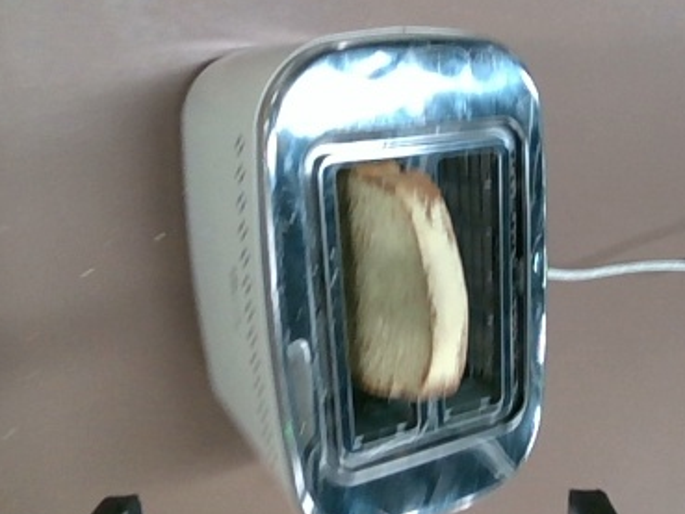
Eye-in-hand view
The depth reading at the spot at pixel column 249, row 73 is 34 cm.
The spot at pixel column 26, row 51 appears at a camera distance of 42 cm.
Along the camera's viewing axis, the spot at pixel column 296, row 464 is 34 cm out.
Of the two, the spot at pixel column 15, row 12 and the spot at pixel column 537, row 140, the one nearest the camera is the spot at pixel column 537, row 140.
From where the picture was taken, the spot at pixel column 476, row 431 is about 38 cm away.
